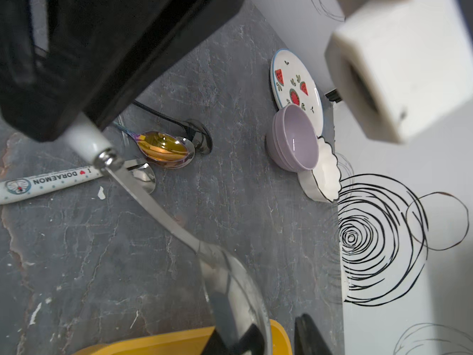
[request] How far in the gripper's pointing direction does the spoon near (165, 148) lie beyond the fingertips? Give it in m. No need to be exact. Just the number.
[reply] 0.20
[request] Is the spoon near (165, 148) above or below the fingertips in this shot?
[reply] above
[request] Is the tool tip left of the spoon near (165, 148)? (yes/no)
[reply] no
